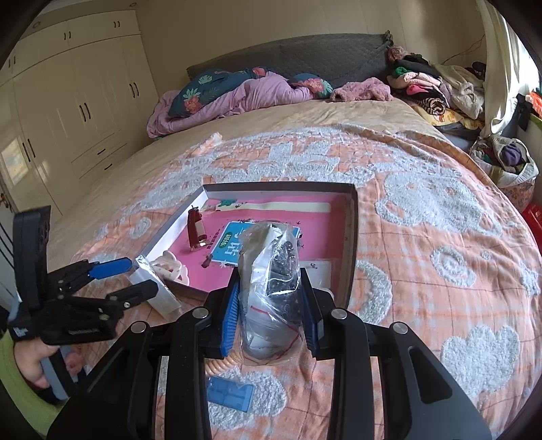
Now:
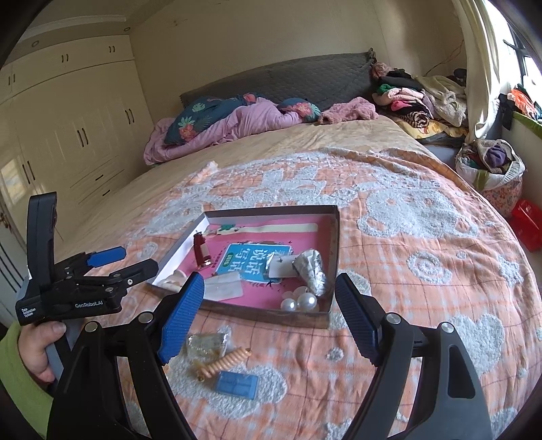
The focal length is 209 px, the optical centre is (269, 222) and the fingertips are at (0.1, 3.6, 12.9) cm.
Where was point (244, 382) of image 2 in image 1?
[237, 393]
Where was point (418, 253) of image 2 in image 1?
[442, 248]
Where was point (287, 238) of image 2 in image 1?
[295, 218]
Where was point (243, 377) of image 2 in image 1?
[236, 387]
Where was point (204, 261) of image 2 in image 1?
[199, 241]
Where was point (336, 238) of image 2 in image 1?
[352, 222]
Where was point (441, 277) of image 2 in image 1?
[465, 278]
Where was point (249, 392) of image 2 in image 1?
[243, 404]
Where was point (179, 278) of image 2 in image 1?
[169, 260]
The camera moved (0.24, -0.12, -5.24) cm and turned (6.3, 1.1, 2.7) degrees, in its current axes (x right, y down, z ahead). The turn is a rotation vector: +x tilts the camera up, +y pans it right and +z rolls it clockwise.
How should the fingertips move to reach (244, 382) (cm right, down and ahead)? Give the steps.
Same point in image 1: (237, 393)
Lens distortion: too large to triangulate
Depth by eye ≈ 17.4 cm
Right of the camera ≈ -2.6 cm
Down from the camera ≈ 17.2 cm
Offset = (right, down, depth) − fingertips = (-2.6, 17.2, 17.4) − (0.1, 3.6, 12.9) = (-2.7, 13.6, 4.5) cm
Between the fingers? no
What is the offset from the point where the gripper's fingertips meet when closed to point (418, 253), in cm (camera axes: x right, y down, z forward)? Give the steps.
Same point in image 1: (442, 248)
Lens distortion: too large to triangulate
Depth by eye ≈ 26.4 cm
Right of the camera ≈ 23.5 cm
Down from the camera ≈ 4.9 cm
Offset = (right, down, depth) − fingertips = (23.5, 4.9, 26.4) − (0.1, 3.6, 12.9) = (23.4, 1.3, 13.5) cm
Between the fingers? no
